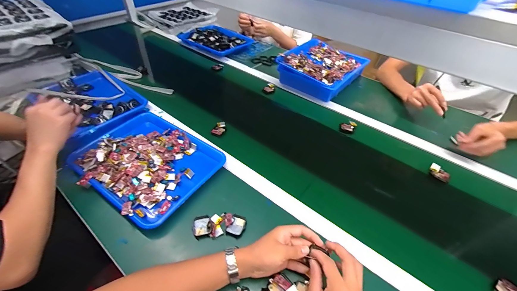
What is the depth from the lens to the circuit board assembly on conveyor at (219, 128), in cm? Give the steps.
Edge pixels: (224, 122), (214, 135)
Actual size across the view ≈ 5.2 cm
Size in pixels = sqrt((224 - 214)^2 + (135 - 122)^2) = 16 px
Focal length ≈ 230 px
Distance from the camera = focal length * actual size / size in pixels = 230 * 5.2 / 16 = 74.8 cm
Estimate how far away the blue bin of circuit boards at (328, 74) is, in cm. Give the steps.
Edge pixels: (279, 55), (350, 82)
Actual size across the view ≈ 31.4 cm
Size in pixels = sqrt((350 - 279)^2 + (82 - 55)^2) = 76 px
Distance from the camera = focal length * actual size / size in pixels = 230 * 31.4 / 76 = 95.0 cm
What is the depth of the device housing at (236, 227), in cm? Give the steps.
Edge pixels: (242, 216), (231, 235)
Actual size across the view ≈ 4.6 cm
Size in pixels = sqrt((242 - 231)^2 + (235 - 216)^2) = 22 px
Distance from the camera = focal length * actual size / size in pixels = 230 * 4.6 / 22 = 48.1 cm
